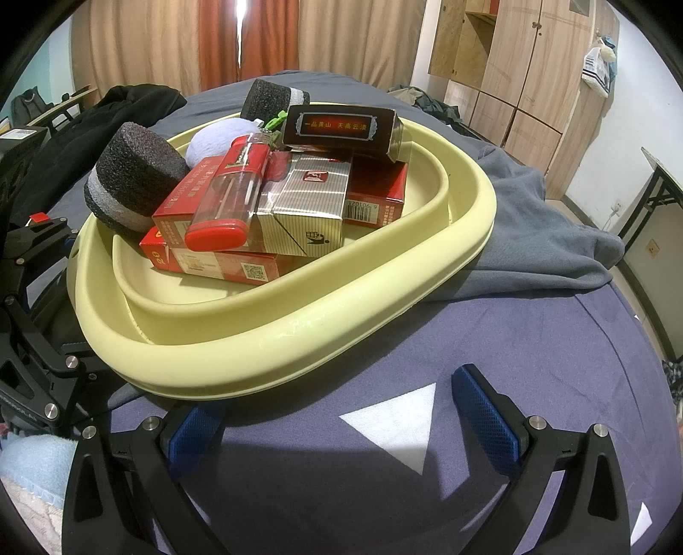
> Tell me how far into the scene the point at (461, 309) sits, measured from the camera. (Unit: inches)
5.3 in.
> Calculate the distance from the point at (231, 432) to the point at (408, 451). (Unit: inches)
2.9 in.
> Estimate how far from the lens the point at (408, 451) is. (Unit: inches)
3.6 in.
> Out of the point at (326, 126) and the point at (329, 307), which one is the farther away?
The point at (326, 126).
> how far is it the point at (384, 430) to the point at (329, 307)
(Unit: inches)
2.5 in.
> How far is the point at (342, 156) from where the picture was taken? (Unit: inches)
4.7 in.
> How far is the point at (231, 432) from where the picture was taken? (Unit: inches)
3.6 in.
